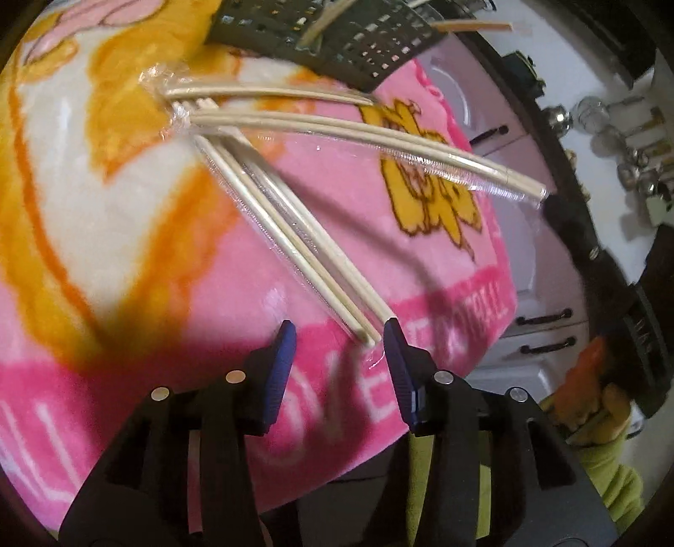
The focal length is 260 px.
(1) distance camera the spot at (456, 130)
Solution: 373 mm
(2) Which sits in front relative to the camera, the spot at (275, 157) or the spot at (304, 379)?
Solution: the spot at (304, 379)
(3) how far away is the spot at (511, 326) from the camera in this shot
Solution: 448 mm
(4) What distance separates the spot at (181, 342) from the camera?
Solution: 89 mm
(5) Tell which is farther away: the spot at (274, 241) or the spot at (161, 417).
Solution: the spot at (274, 241)
